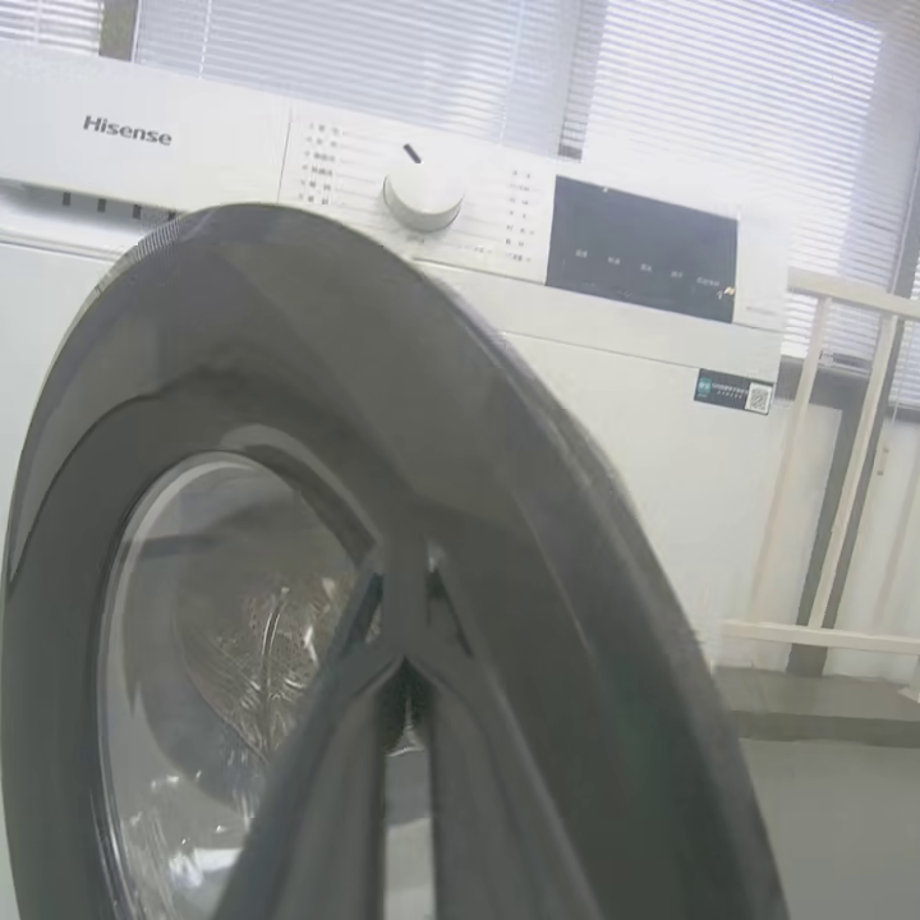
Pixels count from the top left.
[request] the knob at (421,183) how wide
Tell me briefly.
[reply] Edge to edge, the knob at (421,183) spans 5.1 cm.
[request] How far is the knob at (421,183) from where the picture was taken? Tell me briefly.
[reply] The knob at (421,183) has a depth from the camera of 41.3 cm.
